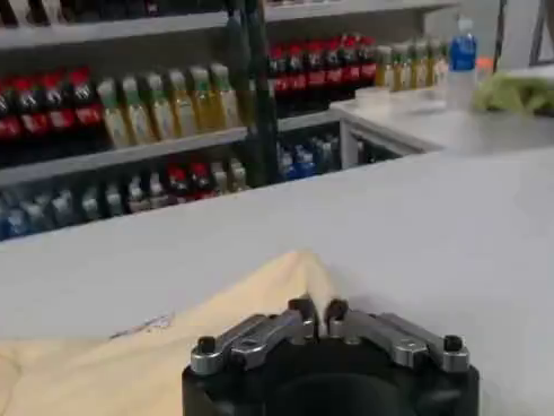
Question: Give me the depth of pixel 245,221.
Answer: 480 mm

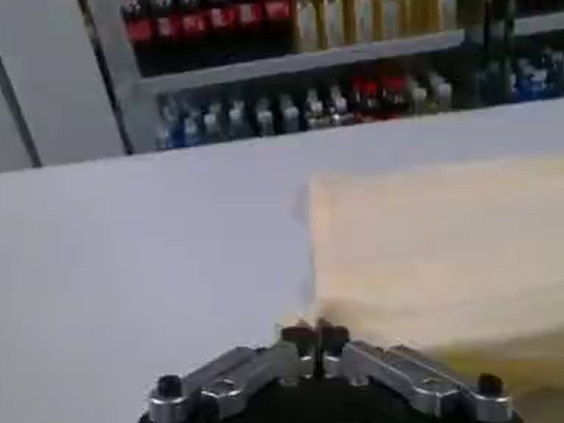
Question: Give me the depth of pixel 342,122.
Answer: 1373 mm

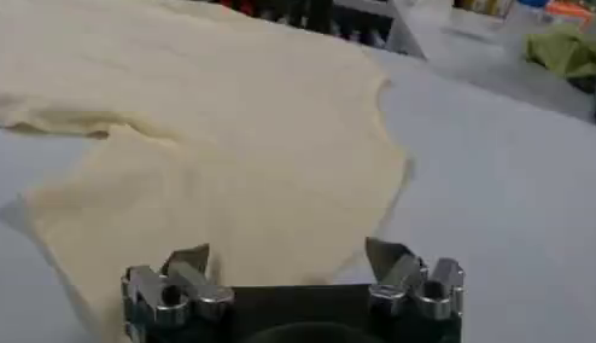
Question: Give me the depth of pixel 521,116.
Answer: 563 mm

